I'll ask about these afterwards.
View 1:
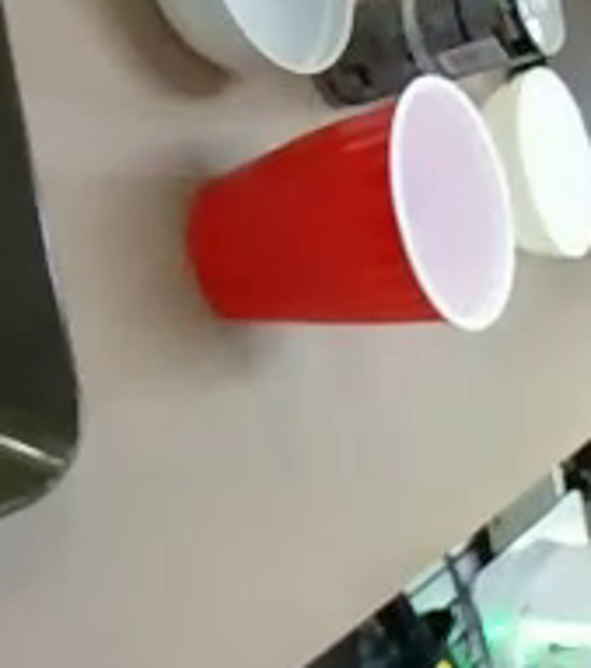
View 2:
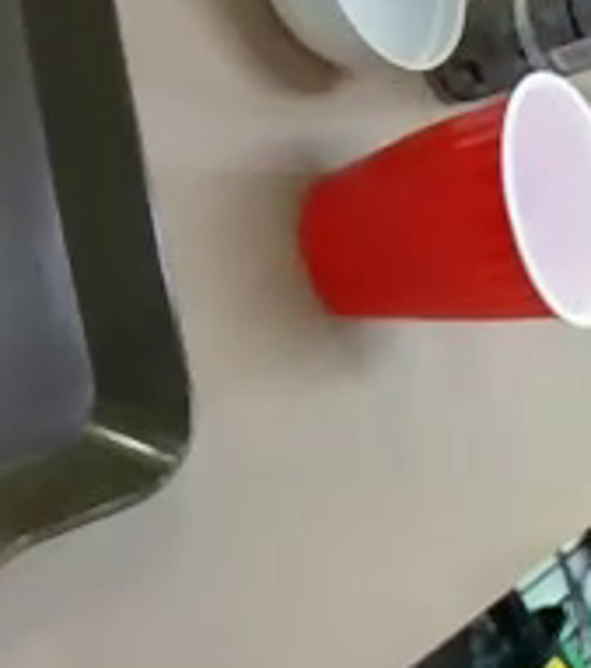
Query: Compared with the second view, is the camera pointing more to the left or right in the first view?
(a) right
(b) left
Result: a
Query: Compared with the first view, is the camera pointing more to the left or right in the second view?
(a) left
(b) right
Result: a
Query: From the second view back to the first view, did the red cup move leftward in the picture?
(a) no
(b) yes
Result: b
